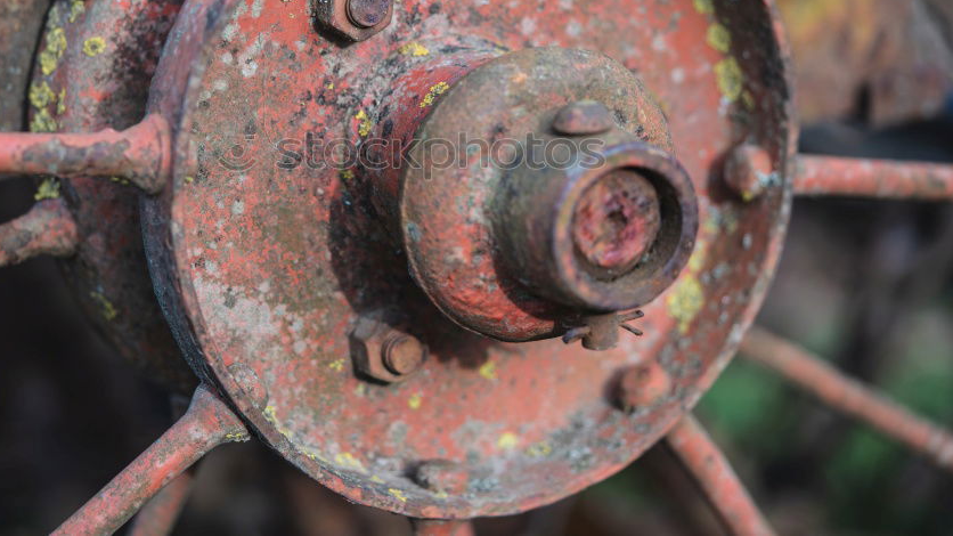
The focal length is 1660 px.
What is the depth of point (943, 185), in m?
0.53
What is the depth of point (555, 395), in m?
0.49
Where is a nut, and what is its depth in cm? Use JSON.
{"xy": [352, 1], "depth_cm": 43.7}
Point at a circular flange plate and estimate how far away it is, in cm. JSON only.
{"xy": [343, 258], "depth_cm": 46.1}
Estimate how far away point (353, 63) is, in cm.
45.2
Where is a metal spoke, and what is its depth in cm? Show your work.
Pixel: (716, 479)
Opposite edges: (677, 423), (757, 535)
Size in pixels = √((757 − 677)² + (535 − 423)²) = 138 px
Real size ≈ 4.2 cm
Distance from the camera = focal length × real size / size in pixels = 1660 × 4.2 / 138 = 50.5 cm
